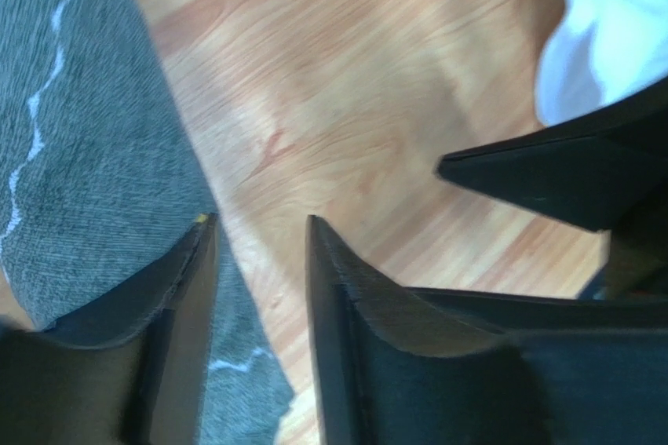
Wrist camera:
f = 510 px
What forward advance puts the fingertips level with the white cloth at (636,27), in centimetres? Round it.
Roughly 16 centimetres.
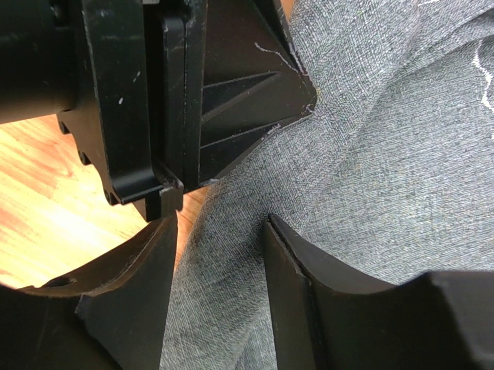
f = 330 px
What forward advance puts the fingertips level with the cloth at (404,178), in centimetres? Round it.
Roughly 4 centimetres.
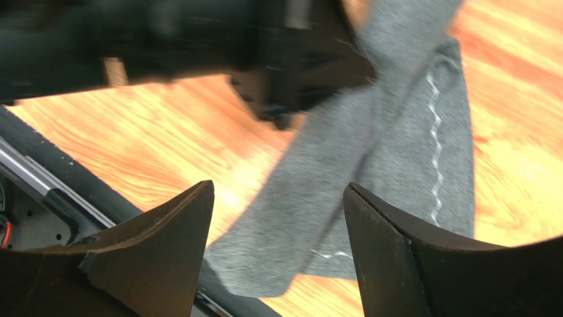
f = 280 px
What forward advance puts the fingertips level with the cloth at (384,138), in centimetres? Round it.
Roughly 7 centimetres.
